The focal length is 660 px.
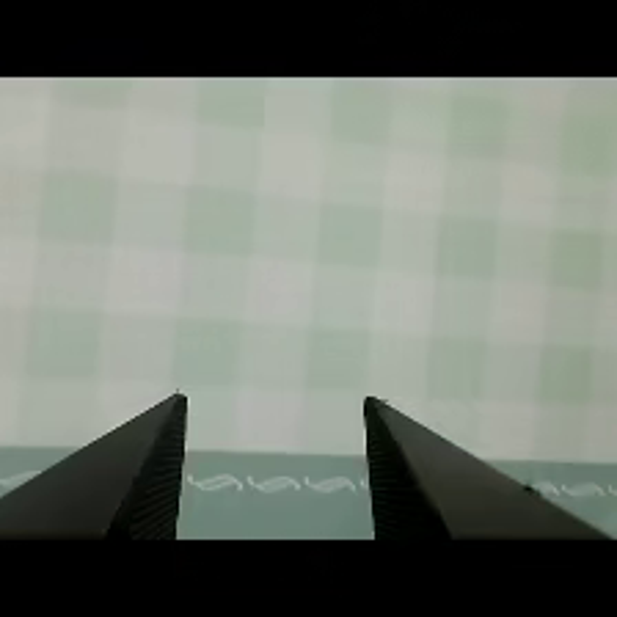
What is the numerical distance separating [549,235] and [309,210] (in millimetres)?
159

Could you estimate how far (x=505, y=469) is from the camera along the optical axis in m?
0.419

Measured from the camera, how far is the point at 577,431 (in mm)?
429

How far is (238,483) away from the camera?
0.381 metres

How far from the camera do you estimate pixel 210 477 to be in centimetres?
37.8

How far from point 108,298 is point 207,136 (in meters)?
0.108

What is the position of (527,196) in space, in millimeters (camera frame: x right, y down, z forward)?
(152, -78, 421)

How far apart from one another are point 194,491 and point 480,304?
0.208m

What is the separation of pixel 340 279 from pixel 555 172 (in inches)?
6.30

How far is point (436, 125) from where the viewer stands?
40.7 centimetres

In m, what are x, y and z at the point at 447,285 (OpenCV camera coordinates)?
(0.099, -0.021, 0.409)

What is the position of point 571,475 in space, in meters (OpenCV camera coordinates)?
(0.184, 0.101, 0.428)

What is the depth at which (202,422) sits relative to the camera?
377mm

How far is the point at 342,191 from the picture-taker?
395mm

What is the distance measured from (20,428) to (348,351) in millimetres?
189

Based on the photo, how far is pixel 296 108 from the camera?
389 millimetres

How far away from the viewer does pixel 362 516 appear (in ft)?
1.304

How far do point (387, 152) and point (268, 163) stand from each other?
74 mm
